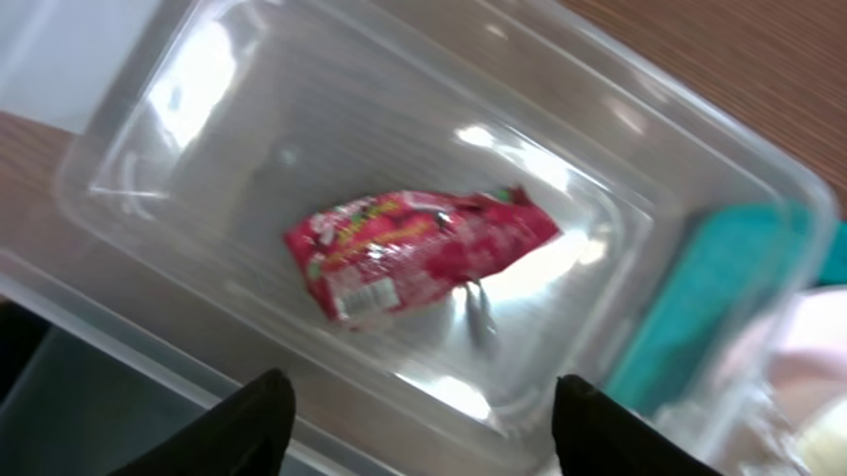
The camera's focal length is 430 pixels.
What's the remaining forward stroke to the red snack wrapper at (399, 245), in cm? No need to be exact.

13

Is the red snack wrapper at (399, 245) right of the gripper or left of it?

left

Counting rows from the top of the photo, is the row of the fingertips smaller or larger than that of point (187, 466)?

smaller

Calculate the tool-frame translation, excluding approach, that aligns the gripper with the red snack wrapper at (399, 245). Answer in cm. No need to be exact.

1 to the left and 3 down

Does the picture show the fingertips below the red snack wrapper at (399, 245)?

yes

